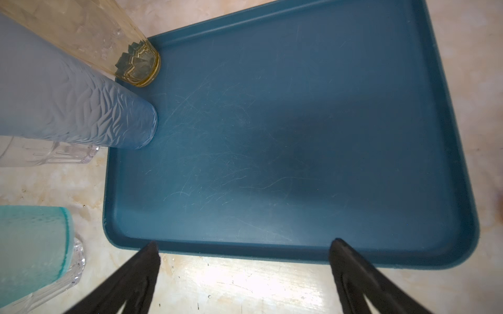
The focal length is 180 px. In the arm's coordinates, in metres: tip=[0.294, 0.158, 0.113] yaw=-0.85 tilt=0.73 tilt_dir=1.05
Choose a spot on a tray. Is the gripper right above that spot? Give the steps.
Tray: pixel (304, 146)
Where the gripper would land: (268, 220)
Gap right in the picture ≈ 0.041 m
Gap up in the picture ≈ 0.071 m
Picture right, in the arm's axes = (cos(yaw), sin(yaw)) = (cos(-0.85), sin(-0.85)) = (0.660, -0.751)
Picture up, in the arm's axes = (-sin(yaw), cos(yaw)) = (0.751, 0.660)
Move = gap right · picture right + gap up · picture up = 0.041 · (0.660, -0.751) + 0.071 · (0.751, 0.660) = (0.080, 0.016) m
Goal = tip + move = (0.294, 0.158) + (0.080, 0.016) = (0.374, 0.174) m
Length of the move = √(0.080² + 0.016²) = 0.082 m
Lined up (within 0.02 m)? 0.082 ≥ 0.02, so no
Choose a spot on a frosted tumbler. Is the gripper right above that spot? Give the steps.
Frosted tumbler: pixel (61, 102)
Where the gripper would land: (268, 220)
Gap right in the picture ≈ -0.145 m
Gap up in the picture ≈ 0.094 m
Picture right, in the arm's axes = (cos(yaw), sin(yaw)) = (cos(-0.85), sin(-0.85)) = (0.660, -0.751)
Picture up, in the arm's axes = (-sin(yaw), cos(yaw)) = (0.751, 0.660)
Move = gap right · picture right + gap up · picture up = -0.145 · (0.660, -0.751) + 0.094 · (0.751, 0.660) = (-0.025, 0.171) m
Goal = tip + move = (0.294, 0.158) + (-0.025, 0.171) = (0.269, 0.329) m
Length of the move = √((-0.025)² + 0.171²) = 0.173 m
Lined up (within 0.02 m)? 0.173 ≥ 0.02, so no
